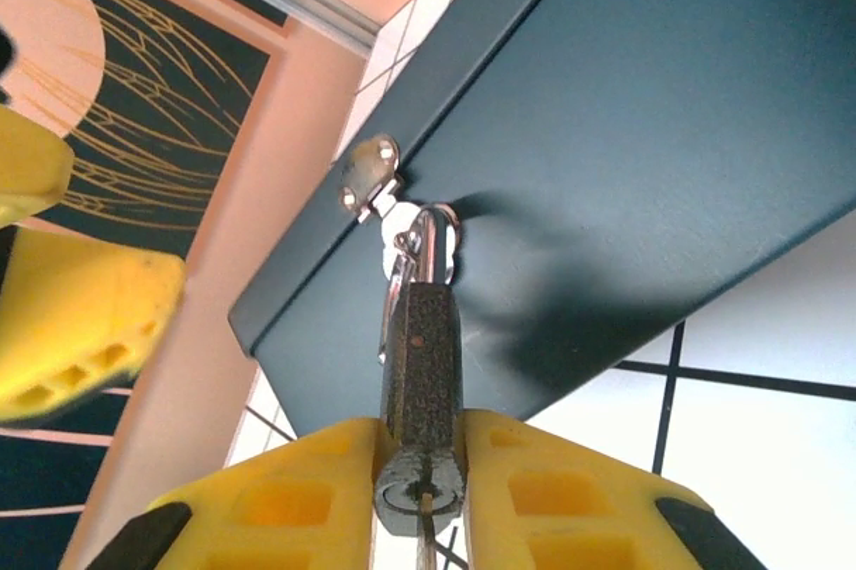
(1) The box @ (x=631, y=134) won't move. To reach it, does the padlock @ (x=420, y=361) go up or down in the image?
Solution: Up.
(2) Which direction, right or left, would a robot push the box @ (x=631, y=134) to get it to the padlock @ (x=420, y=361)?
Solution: Left.
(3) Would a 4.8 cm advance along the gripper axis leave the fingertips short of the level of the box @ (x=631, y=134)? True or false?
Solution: False.
